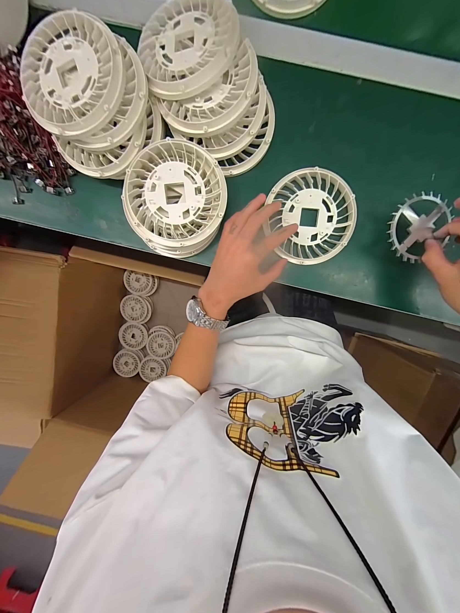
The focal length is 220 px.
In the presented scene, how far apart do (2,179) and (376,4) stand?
1062 mm

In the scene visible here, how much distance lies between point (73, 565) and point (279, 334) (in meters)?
0.36

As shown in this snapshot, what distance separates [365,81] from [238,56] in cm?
18.2

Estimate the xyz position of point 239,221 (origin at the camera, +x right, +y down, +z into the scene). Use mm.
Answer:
(12, -114, 290)

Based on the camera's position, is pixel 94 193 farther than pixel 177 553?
Yes

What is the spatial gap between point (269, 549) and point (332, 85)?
521 mm

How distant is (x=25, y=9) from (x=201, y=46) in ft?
0.94

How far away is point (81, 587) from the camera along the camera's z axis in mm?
164

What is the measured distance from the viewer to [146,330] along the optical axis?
111.9 cm

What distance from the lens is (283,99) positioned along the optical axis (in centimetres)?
30.4

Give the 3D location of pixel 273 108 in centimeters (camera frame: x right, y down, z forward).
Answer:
(6.0, -27.6, 30.1)

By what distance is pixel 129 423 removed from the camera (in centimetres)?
28.1

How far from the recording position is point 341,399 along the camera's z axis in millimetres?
289

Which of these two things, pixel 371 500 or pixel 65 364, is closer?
pixel 371 500

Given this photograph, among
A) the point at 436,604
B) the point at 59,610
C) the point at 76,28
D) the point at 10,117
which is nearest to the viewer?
the point at 436,604

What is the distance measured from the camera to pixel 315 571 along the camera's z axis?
0.14 m

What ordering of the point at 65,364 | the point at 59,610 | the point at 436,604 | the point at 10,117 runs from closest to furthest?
the point at 436,604 < the point at 59,610 < the point at 10,117 < the point at 65,364

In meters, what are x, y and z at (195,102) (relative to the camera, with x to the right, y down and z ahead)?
(-0.045, -0.265, 0.281)

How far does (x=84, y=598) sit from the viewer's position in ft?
0.52

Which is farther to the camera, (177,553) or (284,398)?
(284,398)

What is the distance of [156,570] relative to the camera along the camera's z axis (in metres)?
0.16

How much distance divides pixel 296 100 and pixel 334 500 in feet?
1.55

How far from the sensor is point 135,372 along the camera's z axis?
1132mm
